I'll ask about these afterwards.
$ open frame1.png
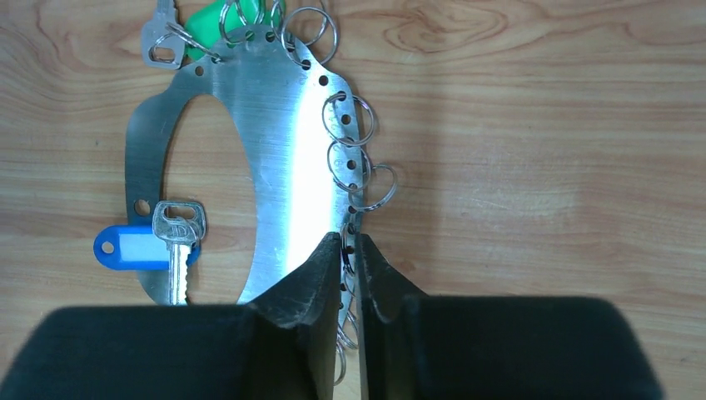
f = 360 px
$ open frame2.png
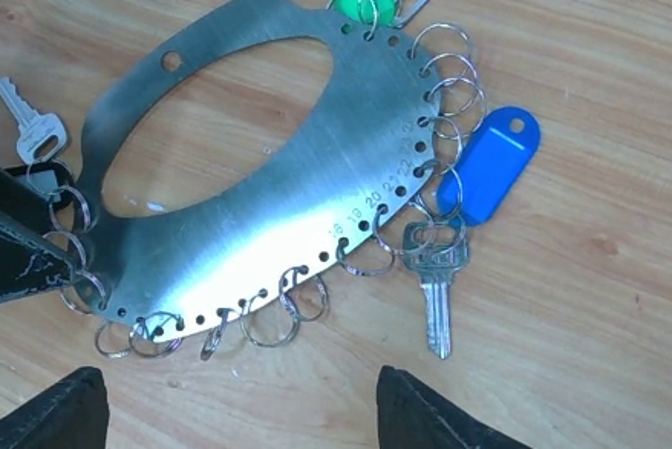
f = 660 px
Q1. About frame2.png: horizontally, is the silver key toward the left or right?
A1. right

